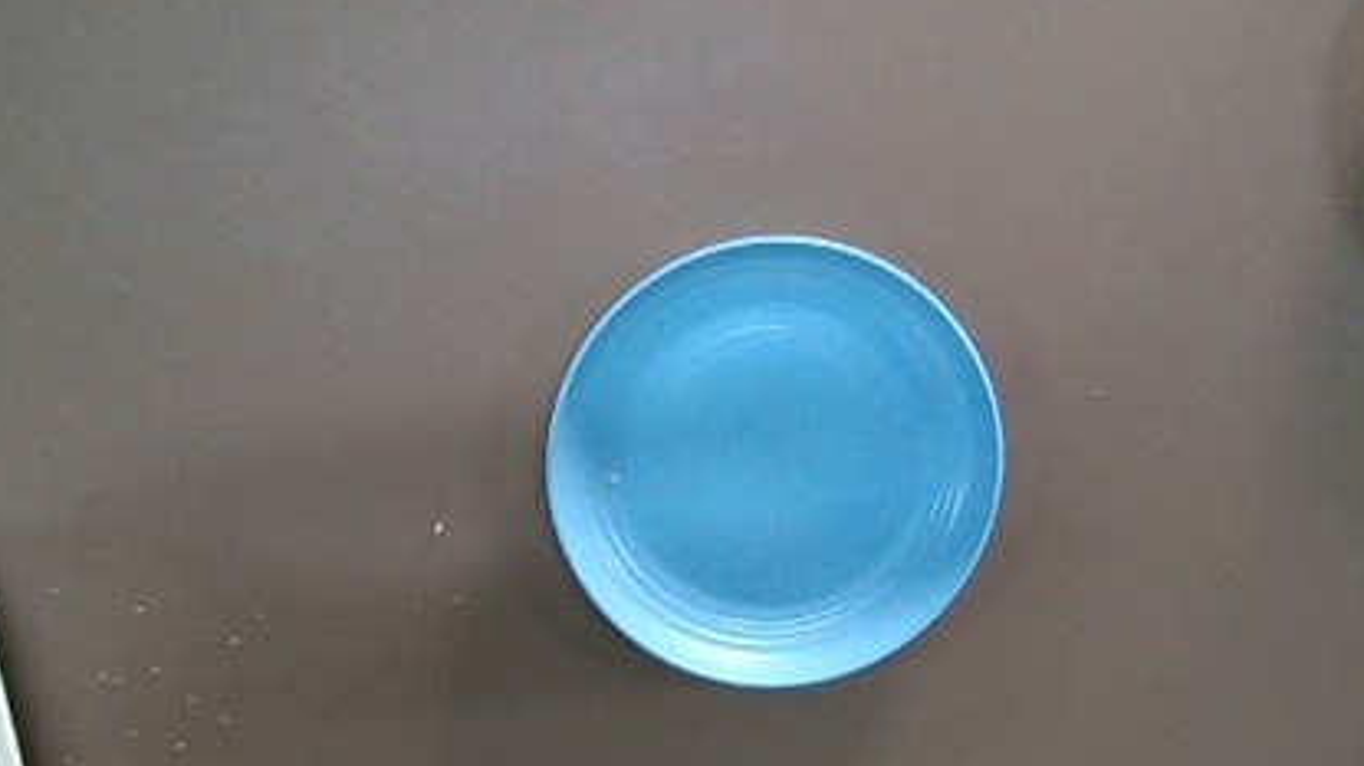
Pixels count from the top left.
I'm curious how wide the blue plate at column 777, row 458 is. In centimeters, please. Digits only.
19.7
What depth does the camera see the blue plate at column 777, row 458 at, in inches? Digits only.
22.3
